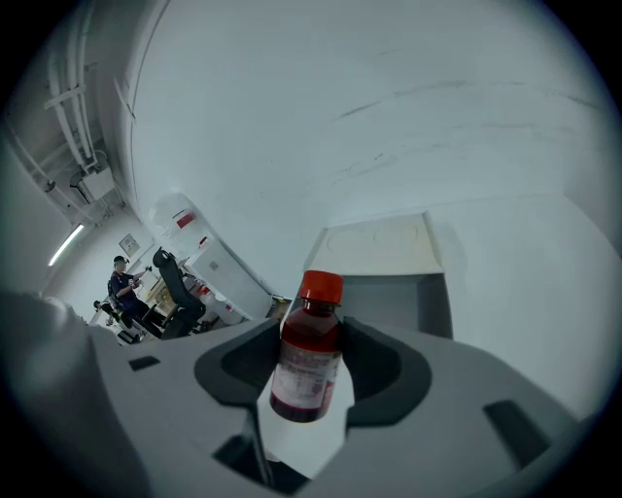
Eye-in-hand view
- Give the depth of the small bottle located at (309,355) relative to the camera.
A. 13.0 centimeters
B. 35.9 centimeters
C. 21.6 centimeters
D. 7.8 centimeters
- D
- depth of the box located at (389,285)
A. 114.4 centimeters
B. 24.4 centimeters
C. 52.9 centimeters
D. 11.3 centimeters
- B
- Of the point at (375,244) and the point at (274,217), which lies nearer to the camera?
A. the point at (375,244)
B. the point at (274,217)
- A
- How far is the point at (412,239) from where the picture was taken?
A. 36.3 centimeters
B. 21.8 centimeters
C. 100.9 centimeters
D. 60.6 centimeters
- B
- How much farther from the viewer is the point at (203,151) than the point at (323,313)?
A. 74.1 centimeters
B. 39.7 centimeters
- B
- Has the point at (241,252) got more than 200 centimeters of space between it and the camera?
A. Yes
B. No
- B
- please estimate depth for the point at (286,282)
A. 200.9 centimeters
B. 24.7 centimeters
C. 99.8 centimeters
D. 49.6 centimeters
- C
